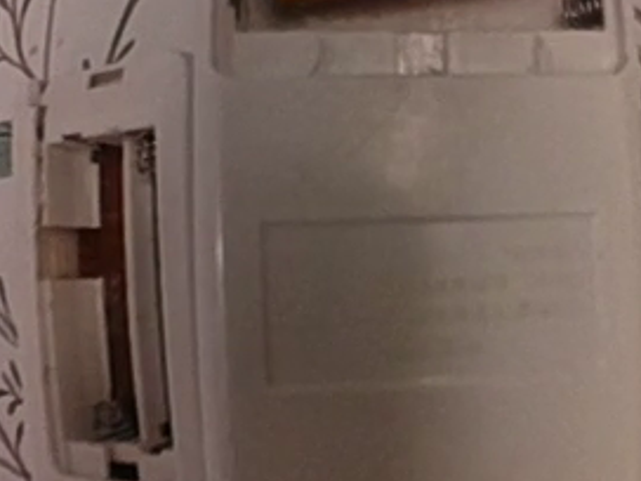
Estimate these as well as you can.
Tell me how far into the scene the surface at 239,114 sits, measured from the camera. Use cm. Roughly 8.8 centimeters
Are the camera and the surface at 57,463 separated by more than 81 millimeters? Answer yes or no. Yes
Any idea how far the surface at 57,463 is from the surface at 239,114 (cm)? Roughly 6.5 centimeters
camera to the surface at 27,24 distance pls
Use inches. Roughly 5.9 inches
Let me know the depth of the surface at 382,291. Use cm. Roughly 8.7 centimeters
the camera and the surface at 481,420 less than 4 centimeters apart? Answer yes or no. No
